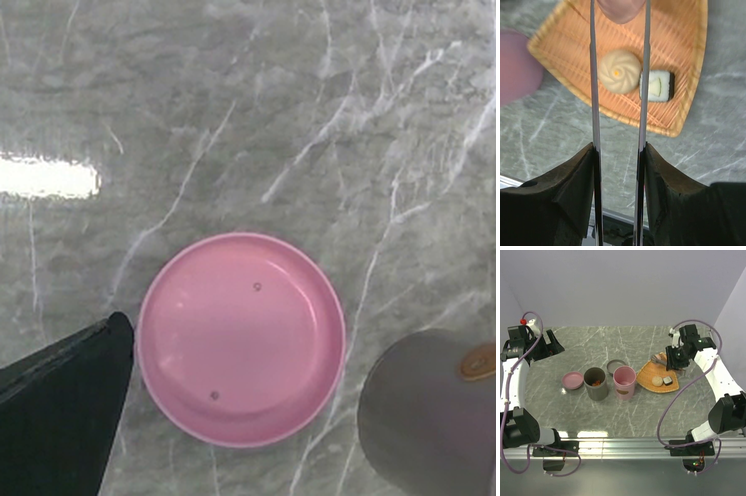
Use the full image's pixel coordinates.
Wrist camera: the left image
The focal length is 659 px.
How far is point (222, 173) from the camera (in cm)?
36.6
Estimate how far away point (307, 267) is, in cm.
36.9
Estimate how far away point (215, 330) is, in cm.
35.8
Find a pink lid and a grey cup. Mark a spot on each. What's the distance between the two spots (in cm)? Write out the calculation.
Pink lid: pixel (238, 339), depth ≈ 36.2 cm
Grey cup: pixel (453, 431), depth ≈ 31.7 cm
Gap in the image plane ≈ 11.7 cm
Depth gap = 36.2 - 31.7 = 4.5 cm
Distance = √(gap in the image plane² + depth gap²) = √(11.7² + 4.5²) = 12.5 cm
